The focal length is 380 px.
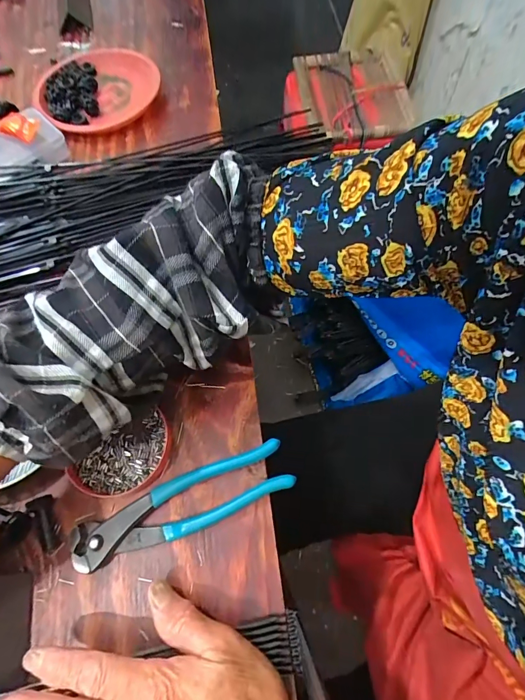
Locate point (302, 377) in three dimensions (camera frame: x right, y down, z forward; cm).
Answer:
(12.0, 8.2, 113.0)

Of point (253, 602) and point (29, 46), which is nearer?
point (253, 602)

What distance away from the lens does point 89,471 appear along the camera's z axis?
0.975ft

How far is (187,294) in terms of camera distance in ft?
0.707

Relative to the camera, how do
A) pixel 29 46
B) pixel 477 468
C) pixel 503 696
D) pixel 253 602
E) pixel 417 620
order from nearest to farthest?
1. pixel 477 468
2. pixel 253 602
3. pixel 503 696
4. pixel 417 620
5. pixel 29 46

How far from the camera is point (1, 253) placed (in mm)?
367

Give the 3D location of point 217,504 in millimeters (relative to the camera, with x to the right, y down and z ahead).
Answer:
(-34, 118, 290)

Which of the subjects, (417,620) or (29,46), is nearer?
(417,620)

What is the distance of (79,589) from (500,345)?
1.024ft

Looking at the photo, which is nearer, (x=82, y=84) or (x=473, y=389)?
(x=473, y=389)

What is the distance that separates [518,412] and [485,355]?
3.1 centimetres

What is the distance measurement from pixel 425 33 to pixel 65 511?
188.3 centimetres

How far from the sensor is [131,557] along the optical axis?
0.275m

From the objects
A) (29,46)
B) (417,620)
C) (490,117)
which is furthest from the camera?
(29,46)

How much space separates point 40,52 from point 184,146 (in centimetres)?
32.1

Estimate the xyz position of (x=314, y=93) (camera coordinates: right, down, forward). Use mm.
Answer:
(123, -607, 902)

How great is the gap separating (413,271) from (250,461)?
0.595ft

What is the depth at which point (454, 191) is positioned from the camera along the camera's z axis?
170 millimetres

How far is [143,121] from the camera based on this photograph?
0.474 metres

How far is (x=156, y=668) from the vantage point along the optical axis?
0.711 feet

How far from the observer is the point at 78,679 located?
21.7 centimetres

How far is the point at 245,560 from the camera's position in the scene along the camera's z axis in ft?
0.901

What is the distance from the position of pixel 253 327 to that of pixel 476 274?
12.5cm
